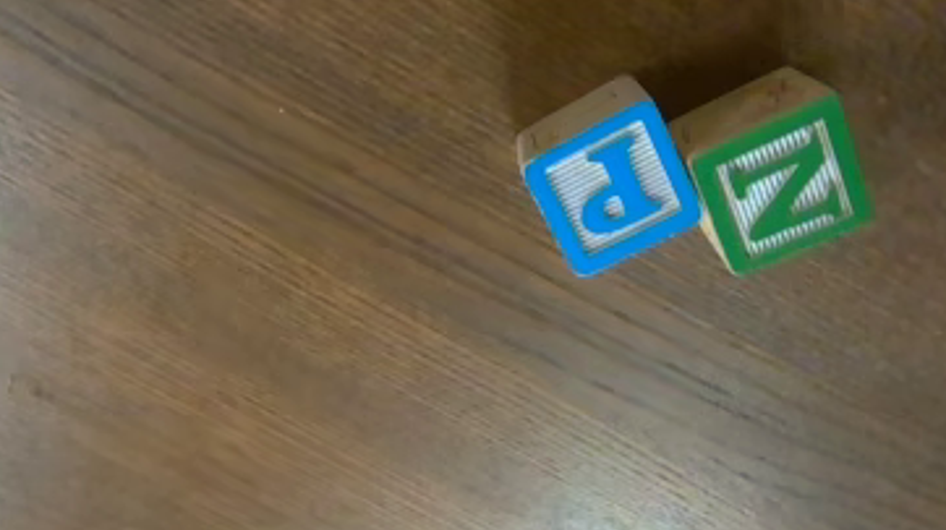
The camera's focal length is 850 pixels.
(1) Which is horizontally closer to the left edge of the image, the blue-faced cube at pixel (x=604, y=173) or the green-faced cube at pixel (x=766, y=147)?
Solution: the blue-faced cube
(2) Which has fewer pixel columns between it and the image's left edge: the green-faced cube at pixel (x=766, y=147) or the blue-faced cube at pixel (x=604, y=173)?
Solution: the blue-faced cube
